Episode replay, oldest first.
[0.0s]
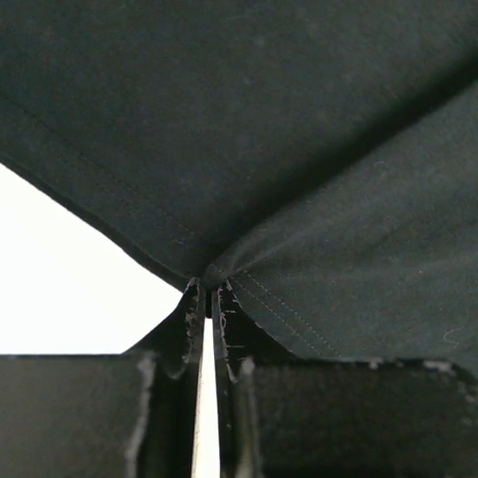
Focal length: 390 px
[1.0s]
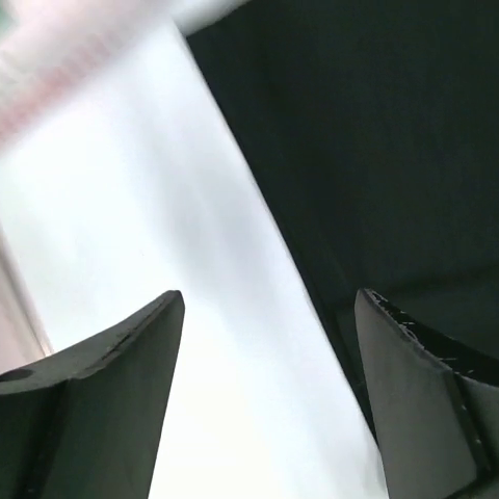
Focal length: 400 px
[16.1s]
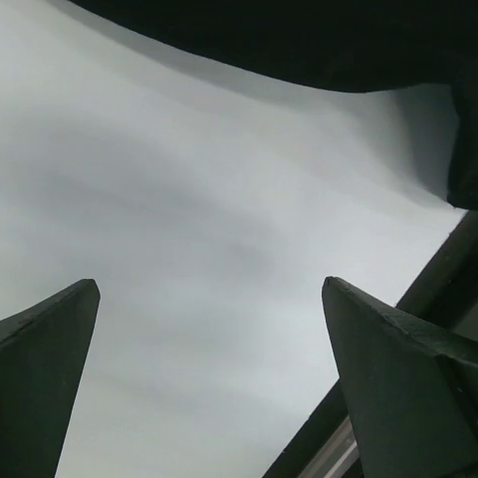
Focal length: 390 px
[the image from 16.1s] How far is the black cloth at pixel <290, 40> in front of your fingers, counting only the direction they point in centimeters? 8 centimetres
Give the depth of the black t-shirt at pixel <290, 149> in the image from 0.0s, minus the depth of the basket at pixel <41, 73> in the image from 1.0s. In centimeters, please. -13 centimetres
